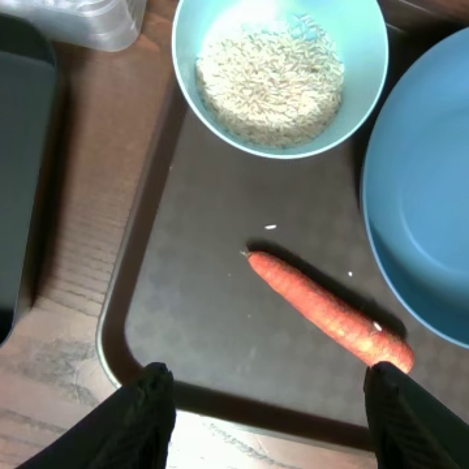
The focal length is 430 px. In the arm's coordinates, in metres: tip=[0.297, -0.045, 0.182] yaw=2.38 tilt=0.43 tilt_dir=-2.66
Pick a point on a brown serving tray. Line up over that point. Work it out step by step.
Brown serving tray: pixel (194, 317)
Going straight down, the gripper lands at: (223, 271)
Error right in the picture ≈ -0.018 m
Error up in the picture ≈ -0.031 m
Picture right, in the arm's axes = (cos(yaw), sin(yaw)) = (cos(2.38), sin(2.38)) = (-0.724, 0.690)
Picture up, in the arm's axes = (-sin(yaw), cos(yaw)) = (-0.690, -0.724)
Move = error right × picture right + error up × picture up = -0.018 × (-0.724, 0.690) + (-0.031) × (-0.690, -0.724) = (0.034, 0.010) m
New position = tip + move = (0.297, -0.045) + (0.034, 0.010) = (0.331, -0.035) m
Distance to move = √(0.034² + 0.010²) = 0.035 m
Lined up already (within 0.02 m)? 0.035 ≥ 0.02, so no
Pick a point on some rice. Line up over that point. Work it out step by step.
Rice: pixel (270, 69)
Going straight down, the gripper lands at: (223, 271)
Error right in the picture ≈ 0.027 m
Error up in the picture ≈ 0.127 m
Picture right, in the arm's axes = (cos(yaw), sin(yaw)) = (cos(2.38), sin(2.38)) = (-0.724, 0.690)
Picture up, in the arm's axes = (-sin(yaw), cos(yaw)) = (-0.690, -0.724)
Move = error right × picture right + error up × picture up = 0.027 × (-0.724, 0.690) + 0.127 × (-0.690, -0.724) = (-0.107, -0.073) m
New position = tip + move = (0.297, -0.045) + (-0.107, -0.073) = (0.190, -0.118) m
Distance to move = √((-0.107)² + (-0.073)²) = 0.130 m
Lined up already (within 0.02 m)? 0.130 ≥ 0.02, so no
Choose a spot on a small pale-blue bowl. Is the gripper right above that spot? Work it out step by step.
Small pale-blue bowl: pixel (351, 21)
Going straight down, the gripper lands at: (223, 271)
Error right in the picture ≈ 0.073 m
Error up in the picture ≈ 0.152 m
Picture right, in the arm's axes = (cos(yaw), sin(yaw)) = (cos(2.38), sin(2.38)) = (-0.724, 0.690)
Picture up, in the arm's axes = (-sin(yaw), cos(yaw)) = (-0.690, -0.724)
Move = error right × picture right + error up × picture up = 0.073 × (-0.724, 0.690) + 0.152 × (-0.690, -0.724) = (-0.158, -0.060) m
New position = tip + move = (0.297, -0.045) + (-0.158, -0.060) = (0.139, -0.105) m
Distance to move = √((-0.158)² + (-0.060)²) = 0.169 m
Lined up (within 0.02 m)? 0.169 ≥ 0.02, so no
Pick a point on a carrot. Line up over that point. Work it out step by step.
Carrot: pixel (377, 345)
Going straight down, the gripper lands at: (223, 271)
Error right in the picture ≈ 0.097 m
Error up in the picture ≈ -0.045 m
Picture right, in the arm's axes = (cos(yaw), sin(yaw)) = (cos(2.38), sin(2.38)) = (-0.724, 0.690)
Picture up, in the arm's axes = (-sin(yaw), cos(yaw)) = (-0.690, -0.724)
Move = error right × picture right + error up × picture up = 0.097 × (-0.724, 0.690) + (-0.045) × (-0.690, -0.724) = (-0.039, 0.100) m
New position = tip + move = (0.297, -0.045) + (-0.039, 0.100) = (0.258, 0.055) m
Distance to move = √((-0.039)² + 0.100²) = 0.107 m
Lined up already (within 0.02 m)? 0.107 ≥ 0.02, so no
